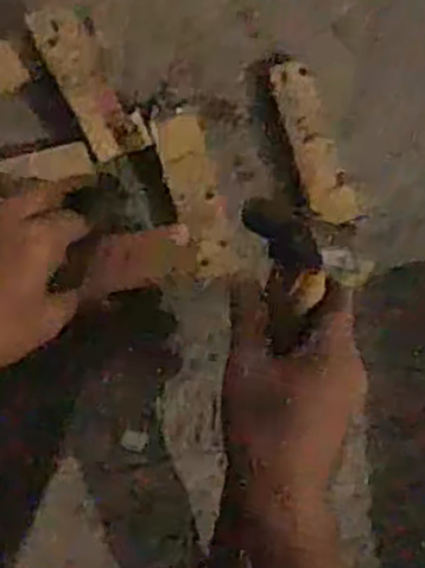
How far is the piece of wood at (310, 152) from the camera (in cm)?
59.3
